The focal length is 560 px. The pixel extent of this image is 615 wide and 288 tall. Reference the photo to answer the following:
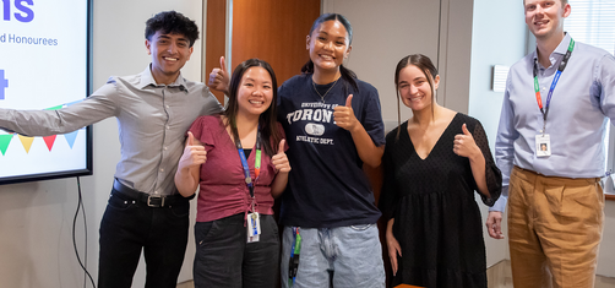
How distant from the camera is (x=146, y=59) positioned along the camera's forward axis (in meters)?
3.24

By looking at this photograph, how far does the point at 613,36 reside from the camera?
170 inches

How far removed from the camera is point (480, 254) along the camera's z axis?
2.23m

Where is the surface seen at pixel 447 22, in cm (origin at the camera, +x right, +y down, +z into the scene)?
(101, -87, 399)

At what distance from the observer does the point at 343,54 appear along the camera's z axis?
2217mm

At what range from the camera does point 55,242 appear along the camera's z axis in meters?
2.87

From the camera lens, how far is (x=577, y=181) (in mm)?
2243

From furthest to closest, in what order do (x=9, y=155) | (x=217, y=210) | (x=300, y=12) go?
(x=300, y=12) → (x=9, y=155) → (x=217, y=210)

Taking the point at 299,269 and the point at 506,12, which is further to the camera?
the point at 506,12

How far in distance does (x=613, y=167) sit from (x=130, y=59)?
3.64 meters

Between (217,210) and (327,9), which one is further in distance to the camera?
(327,9)

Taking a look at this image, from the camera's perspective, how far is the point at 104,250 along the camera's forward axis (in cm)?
237

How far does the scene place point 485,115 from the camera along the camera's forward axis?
4.15 m

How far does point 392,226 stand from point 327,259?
34 cm

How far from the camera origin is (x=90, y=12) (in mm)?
2807

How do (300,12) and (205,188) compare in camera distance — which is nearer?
(205,188)

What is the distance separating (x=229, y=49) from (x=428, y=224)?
182 cm

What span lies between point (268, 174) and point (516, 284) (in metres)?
1.20

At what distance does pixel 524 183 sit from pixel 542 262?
1.20ft

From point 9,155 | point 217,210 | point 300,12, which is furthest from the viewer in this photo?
point 300,12

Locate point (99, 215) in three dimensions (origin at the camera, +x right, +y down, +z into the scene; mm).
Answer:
(-1120, 384, 3060)

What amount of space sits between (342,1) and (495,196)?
2656mm

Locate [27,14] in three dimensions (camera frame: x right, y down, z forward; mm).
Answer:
(-1271, -590, 2601)
